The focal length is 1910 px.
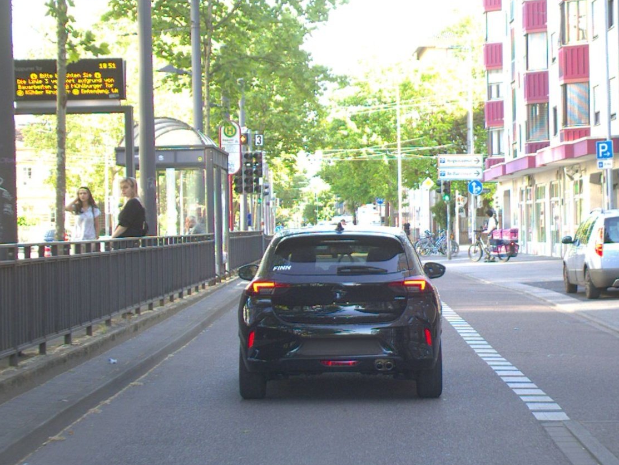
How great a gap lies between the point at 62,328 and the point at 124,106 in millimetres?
11027

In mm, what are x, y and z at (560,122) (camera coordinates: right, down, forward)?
(10039, -4362, 76032)

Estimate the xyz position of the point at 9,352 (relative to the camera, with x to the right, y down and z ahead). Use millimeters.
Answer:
(-2253, 896, 14390)

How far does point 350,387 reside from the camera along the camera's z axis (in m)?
15.0

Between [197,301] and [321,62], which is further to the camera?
[321,62]

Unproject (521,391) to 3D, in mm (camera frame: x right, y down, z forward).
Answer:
(1958, 1461, 17566)

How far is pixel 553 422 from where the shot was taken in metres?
14.8

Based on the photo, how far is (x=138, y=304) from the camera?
21931 mm

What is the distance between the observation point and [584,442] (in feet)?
44.0

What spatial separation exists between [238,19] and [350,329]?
101ft

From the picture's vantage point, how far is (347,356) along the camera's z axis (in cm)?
1487

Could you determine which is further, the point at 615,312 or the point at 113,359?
the point at 615,312

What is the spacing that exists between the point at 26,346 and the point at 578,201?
56.8 metres

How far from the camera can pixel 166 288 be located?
2490 cm

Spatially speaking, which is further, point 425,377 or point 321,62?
point 321,62

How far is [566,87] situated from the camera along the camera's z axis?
73.3m

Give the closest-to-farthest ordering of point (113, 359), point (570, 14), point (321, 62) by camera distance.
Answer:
point (113, 359) < point (321, 62) < point (570, 14)

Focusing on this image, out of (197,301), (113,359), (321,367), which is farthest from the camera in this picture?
(197,301)

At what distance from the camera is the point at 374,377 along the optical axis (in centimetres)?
1494

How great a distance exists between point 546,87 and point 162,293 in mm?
51186

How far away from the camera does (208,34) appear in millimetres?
43270

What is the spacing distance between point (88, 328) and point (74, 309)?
32.1 inches

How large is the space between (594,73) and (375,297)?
1944 inches
